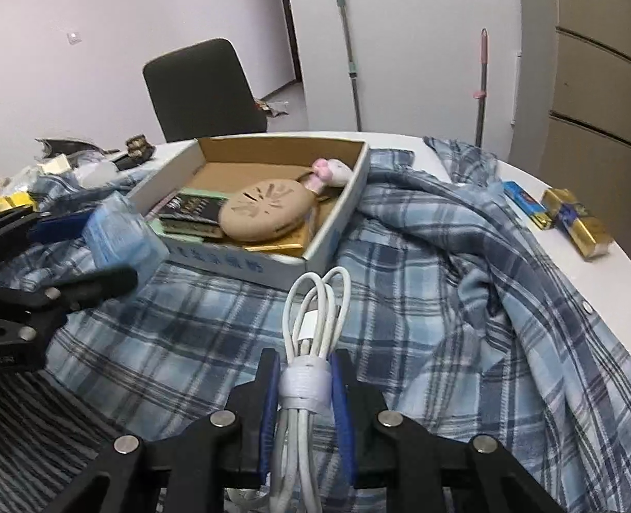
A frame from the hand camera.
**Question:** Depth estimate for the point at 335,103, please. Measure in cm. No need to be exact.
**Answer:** 134 cm

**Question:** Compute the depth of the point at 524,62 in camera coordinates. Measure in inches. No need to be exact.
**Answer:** 32 in

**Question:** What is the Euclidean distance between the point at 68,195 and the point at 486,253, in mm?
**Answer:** 473 mm

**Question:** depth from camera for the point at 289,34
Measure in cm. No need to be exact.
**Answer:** 339 cm

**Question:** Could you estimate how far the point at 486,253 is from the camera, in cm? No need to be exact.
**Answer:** 19 cm

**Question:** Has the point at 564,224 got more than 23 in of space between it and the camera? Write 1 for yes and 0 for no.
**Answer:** 0

